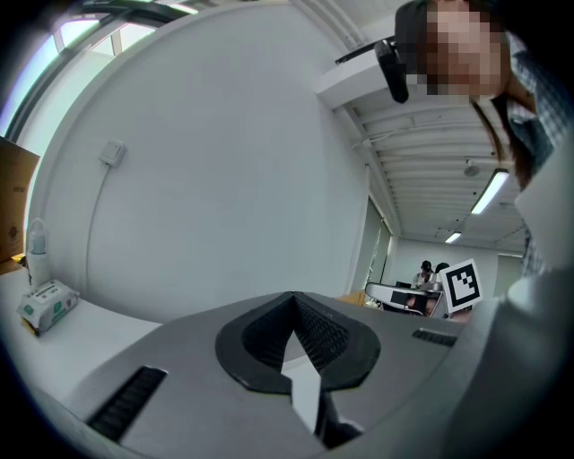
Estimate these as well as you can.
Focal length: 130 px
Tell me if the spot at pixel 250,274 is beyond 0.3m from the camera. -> Yes.
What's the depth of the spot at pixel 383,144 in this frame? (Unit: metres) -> About 1.34m.
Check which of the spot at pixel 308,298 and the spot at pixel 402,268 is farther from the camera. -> The spot at pixel 402,268.
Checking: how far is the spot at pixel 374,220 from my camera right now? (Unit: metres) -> About 2.51m.
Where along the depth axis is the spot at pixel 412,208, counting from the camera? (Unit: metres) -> About 2.38m.
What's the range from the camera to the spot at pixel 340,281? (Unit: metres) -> About 1.30m.
